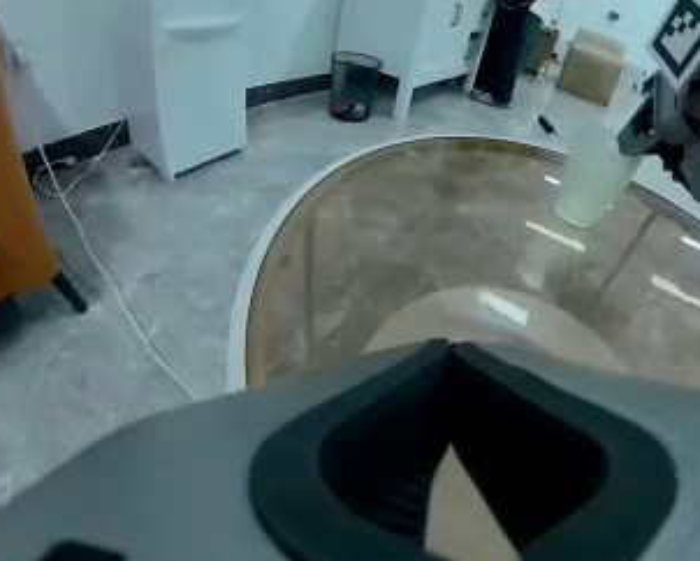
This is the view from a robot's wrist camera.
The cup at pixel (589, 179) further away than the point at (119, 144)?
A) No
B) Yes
A

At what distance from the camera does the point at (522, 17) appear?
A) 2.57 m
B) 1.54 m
B

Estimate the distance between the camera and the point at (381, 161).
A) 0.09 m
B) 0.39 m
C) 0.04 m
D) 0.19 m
B

